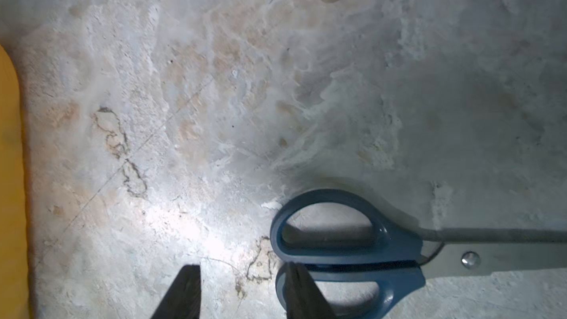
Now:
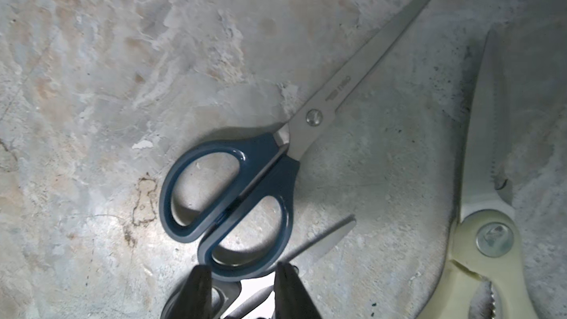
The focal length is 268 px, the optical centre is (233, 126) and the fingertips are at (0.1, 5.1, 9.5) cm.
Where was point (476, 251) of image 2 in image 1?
out of view
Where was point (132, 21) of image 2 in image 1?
[287, 86]
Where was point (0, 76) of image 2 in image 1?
[147, 109]
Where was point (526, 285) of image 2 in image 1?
out of view
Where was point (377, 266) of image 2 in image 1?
out of view
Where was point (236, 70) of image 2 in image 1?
[387, 158]
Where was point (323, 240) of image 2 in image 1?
out of view
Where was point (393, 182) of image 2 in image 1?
[544, 315]
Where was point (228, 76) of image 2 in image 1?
[378, 161]
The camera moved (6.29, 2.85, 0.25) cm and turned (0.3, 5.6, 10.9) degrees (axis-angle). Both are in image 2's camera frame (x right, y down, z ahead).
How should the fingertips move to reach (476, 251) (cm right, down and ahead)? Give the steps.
Match in image 1: out of view, so can't triangulate
Estimated depth ≈ 12.1 cm
Right of the camera ≈ 11.0 cm
Down from the camera ≈ 5.3 cm
Offset = (right, down, depth) - fingertips = (11.0, 5.3, 12.1) - (0.1, 5.1, 9.5) = (10.9, 0.2, 2.6) cm
Is that point where the fingertips would close? no
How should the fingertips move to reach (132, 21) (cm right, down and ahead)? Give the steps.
Match in image 1: (287, 86)
Lens distortion: small
Without the rotation = (287, 86) rotated by (-0.3, -5.6, -10.9) degrees = (252, 81)
Shift in x = 252 - 132 = 120 px
Pixels from centre = 252 - 233 = 19 px
Depth = (focal length × move right - pixels from centre × move ahead) / shift = (268 × 6.29 - 19 × 0.25) / 120 = (1685.72 - 4.75) / 120 = 1680.97 / 120 = 14.0 cm
Right of the camera ≈ -5.4 cm
Down from the camera ≈ -5.2 cm
Offset = (right, down, depth) - fingertips = (-5.4, -5.2, 14.0) - (0.1, 5.1, 9.5) = (-5.5, -10.3, 4.5) cm
Is that point where the fingertips would close? no
